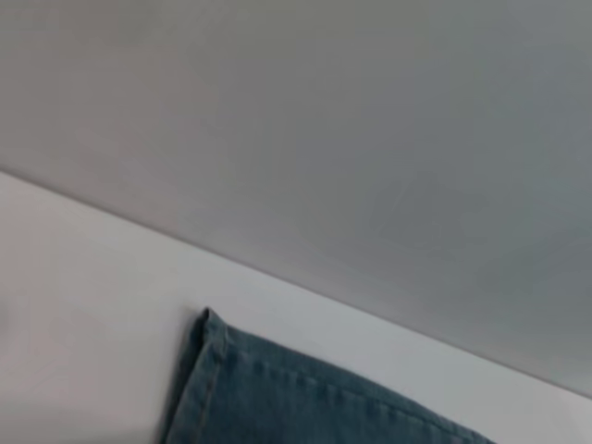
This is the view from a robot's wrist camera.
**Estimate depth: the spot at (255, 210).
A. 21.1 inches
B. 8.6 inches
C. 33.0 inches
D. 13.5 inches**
D

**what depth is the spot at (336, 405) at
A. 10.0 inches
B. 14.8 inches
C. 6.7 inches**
B

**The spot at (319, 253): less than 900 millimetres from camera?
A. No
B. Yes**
B

